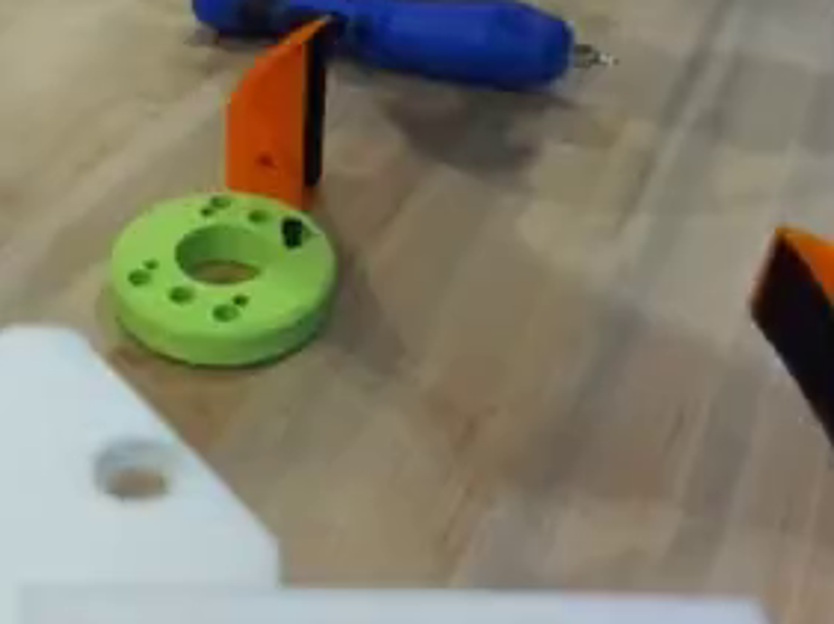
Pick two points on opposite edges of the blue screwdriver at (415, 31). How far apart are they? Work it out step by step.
Real size: about 23.4 cm
Endpoints: (192, 2), (606, 56)
Size in pixels = sqrt((606 - 192)^2 + (56 - 2)^2) = 418 px
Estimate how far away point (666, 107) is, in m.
0.564
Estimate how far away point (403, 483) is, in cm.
36.1
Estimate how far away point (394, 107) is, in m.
0.556
